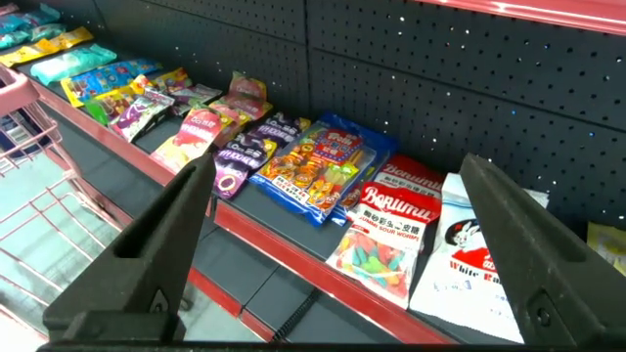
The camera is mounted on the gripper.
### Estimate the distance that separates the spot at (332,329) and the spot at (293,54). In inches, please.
25.9 inches

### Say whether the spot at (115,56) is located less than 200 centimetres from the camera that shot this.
yes

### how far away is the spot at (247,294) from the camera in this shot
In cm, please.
87.7 centimetres

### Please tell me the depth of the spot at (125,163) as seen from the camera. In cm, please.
123.5 centimetres

